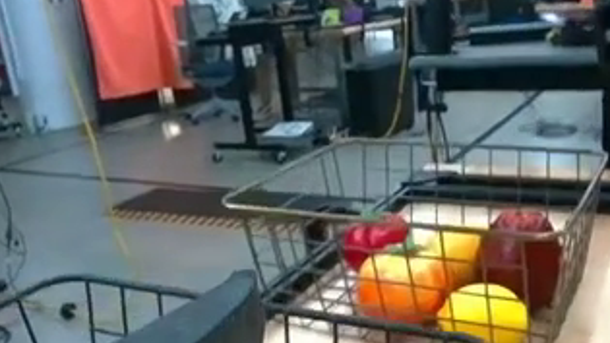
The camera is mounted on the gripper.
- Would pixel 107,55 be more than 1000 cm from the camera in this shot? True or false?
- False.
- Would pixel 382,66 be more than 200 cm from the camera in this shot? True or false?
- True.
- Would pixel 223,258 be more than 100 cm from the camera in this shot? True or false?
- True.
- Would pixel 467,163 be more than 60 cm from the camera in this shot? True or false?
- True.
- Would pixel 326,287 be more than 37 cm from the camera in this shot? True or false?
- True.
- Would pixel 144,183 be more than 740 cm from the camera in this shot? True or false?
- False.
